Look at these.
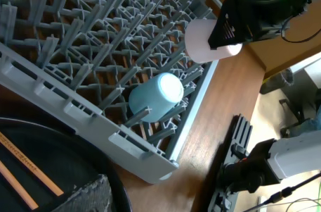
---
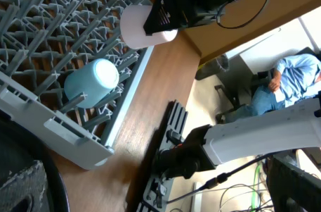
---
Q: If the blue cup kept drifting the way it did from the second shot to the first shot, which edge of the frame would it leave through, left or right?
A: right
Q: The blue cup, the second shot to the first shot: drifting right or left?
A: right
